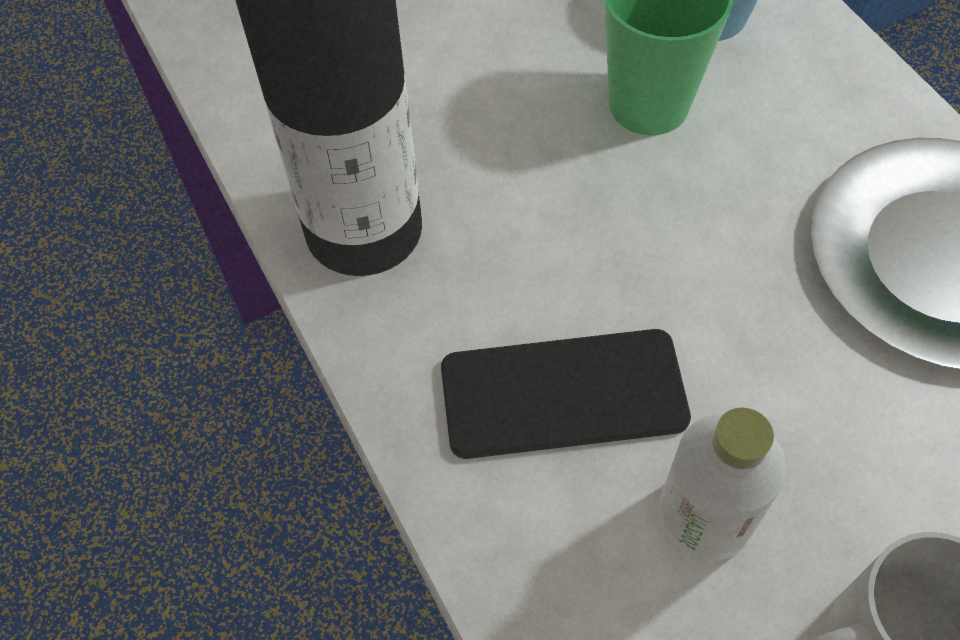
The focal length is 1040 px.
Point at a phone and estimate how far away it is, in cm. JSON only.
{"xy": [563, 393], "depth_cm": 69.5}
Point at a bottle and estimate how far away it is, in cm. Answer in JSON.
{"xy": [721, 484], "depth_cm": 56.3}
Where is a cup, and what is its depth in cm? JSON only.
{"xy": [659, 64], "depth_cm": 73.5}
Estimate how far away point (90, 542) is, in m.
1.441
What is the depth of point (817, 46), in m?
0.859
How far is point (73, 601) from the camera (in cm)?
140.0
